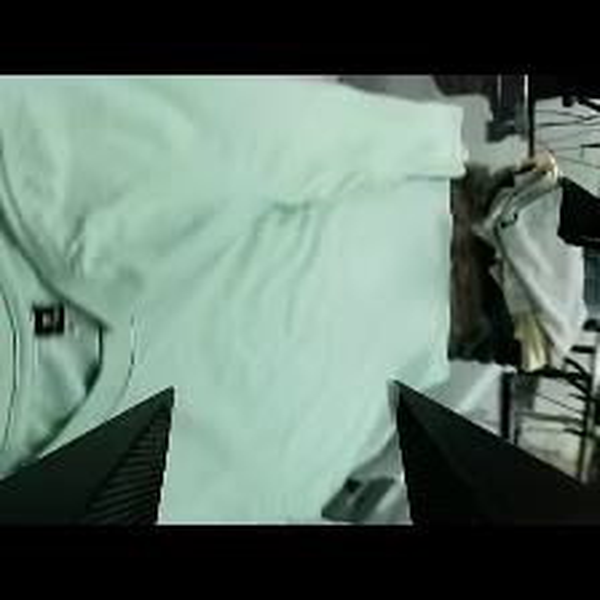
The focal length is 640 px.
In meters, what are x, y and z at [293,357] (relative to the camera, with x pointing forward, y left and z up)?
(0.511, -0.010, -0.037)

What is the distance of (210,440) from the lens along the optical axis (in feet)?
1.383

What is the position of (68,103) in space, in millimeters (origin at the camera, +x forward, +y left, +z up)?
(316, 104, 102)

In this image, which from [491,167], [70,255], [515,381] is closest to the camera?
[70,255]

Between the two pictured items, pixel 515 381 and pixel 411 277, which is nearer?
pixel 411 277

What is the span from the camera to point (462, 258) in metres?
0.904

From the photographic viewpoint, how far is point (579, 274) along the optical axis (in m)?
1.044

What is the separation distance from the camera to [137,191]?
360mm

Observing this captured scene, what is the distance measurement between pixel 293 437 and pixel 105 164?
0.271m

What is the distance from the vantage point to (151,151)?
366 millimetres

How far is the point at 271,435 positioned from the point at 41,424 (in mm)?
202

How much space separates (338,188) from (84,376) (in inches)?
11.65

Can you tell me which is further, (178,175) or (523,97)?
(523,97)

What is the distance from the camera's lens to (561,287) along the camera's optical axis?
3.381ft

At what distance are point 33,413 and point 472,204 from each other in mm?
743

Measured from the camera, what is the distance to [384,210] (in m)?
0.638

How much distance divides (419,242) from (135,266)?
44.0 centimetres

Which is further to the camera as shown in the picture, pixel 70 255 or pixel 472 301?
pixel 472 301

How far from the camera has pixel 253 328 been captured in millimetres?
463

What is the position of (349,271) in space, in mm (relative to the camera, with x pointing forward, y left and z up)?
(583, -63, 35)

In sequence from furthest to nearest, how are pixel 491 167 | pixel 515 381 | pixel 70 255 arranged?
1. pixel 515 381
2. pixel 491 167
3. pixel 70 255

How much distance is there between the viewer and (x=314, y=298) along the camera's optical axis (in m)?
0.533

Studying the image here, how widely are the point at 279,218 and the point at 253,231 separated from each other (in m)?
0.035
